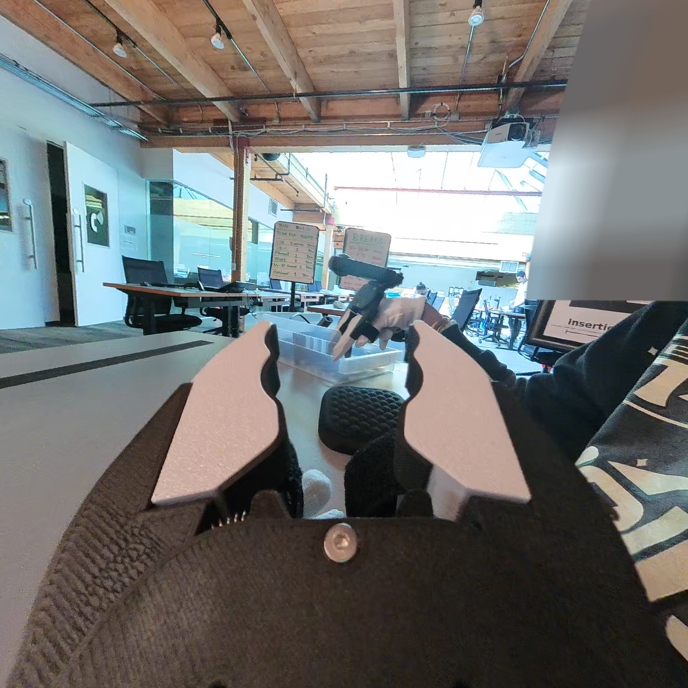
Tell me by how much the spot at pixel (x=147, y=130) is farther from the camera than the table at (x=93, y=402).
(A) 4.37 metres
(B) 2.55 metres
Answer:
A
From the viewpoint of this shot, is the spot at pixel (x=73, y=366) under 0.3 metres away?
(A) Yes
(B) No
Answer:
B
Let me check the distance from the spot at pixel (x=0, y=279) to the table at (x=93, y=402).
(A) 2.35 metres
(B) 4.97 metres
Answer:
B
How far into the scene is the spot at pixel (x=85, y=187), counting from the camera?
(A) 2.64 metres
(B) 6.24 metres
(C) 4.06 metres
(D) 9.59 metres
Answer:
C
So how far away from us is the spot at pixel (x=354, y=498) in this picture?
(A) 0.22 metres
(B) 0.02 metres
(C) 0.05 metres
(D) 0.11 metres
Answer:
D
